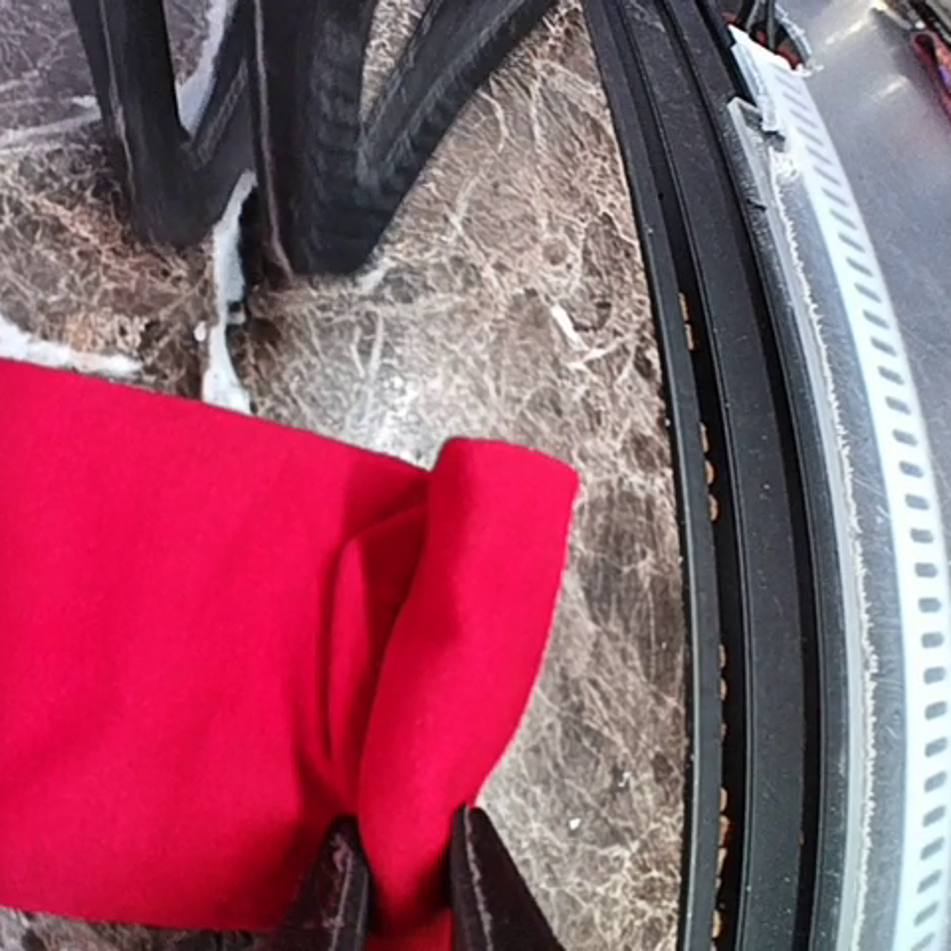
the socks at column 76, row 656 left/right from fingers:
0.046 m left
